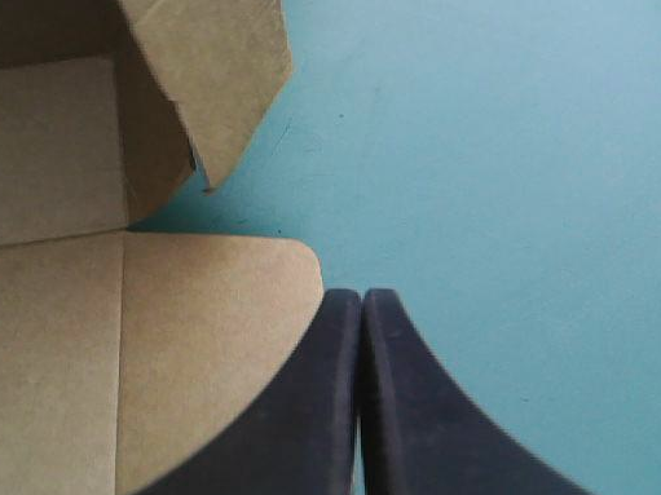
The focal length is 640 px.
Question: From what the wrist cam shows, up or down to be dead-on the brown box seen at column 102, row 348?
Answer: Down

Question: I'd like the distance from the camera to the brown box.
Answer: Approx. 29.7 cm

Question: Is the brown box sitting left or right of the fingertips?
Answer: Left

